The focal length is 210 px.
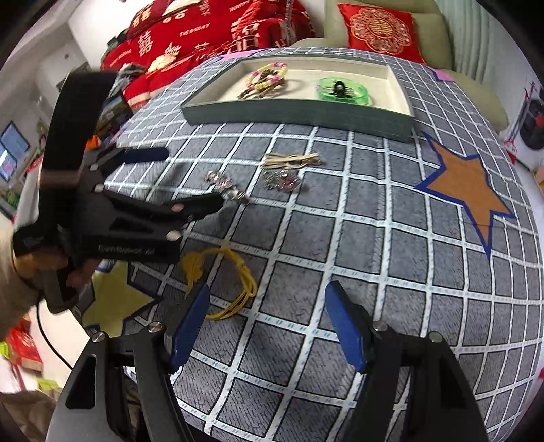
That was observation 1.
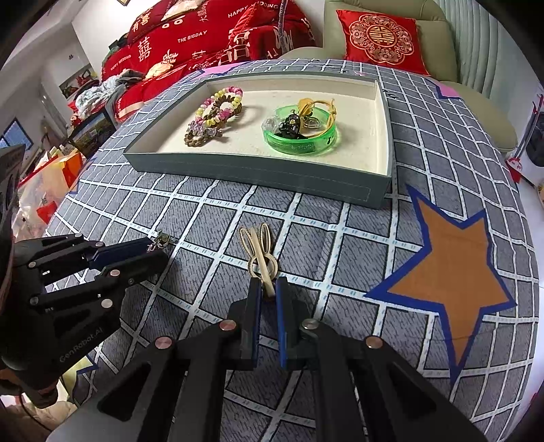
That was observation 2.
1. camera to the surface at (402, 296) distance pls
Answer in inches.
4.3
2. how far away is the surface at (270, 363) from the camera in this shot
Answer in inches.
4.1
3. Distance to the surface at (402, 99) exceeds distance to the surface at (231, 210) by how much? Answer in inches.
2.4
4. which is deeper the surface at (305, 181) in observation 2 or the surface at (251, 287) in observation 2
surface at (305, 181) in observation 2
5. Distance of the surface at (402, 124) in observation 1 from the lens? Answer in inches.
6.1
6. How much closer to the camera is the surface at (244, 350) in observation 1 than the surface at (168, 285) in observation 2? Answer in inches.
0.9
